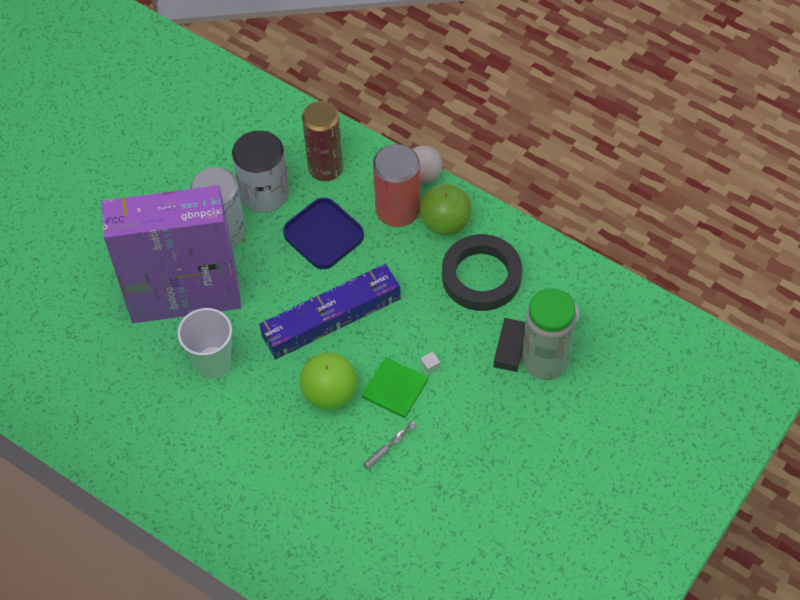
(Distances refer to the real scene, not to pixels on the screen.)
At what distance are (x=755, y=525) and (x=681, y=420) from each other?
79.0 centimetres

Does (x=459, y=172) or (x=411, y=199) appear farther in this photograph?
(x=459, y=172)

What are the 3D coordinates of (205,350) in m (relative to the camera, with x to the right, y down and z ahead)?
(-0.271, 0.070, 2.245)

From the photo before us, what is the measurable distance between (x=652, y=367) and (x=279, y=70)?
4.835 feet

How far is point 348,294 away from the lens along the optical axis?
2246 millimetres

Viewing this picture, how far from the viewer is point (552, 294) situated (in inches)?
83.17

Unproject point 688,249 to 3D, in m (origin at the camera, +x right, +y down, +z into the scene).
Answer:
(0.571, -0.100, 3.186)

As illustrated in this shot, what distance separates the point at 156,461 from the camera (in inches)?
85.21

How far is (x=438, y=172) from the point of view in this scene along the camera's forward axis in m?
2.354

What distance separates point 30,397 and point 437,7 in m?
1.620

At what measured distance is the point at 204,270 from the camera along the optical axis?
2181 mm

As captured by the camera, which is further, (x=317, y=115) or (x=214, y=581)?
(x=317, y=115)

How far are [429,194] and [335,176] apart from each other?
0.535 feet

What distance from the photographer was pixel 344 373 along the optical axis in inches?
84.74

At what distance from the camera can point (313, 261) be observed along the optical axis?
7.564ft

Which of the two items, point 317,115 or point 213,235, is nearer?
point 213,235

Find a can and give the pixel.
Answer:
[261, 171]

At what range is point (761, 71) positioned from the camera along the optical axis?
11.177 ft
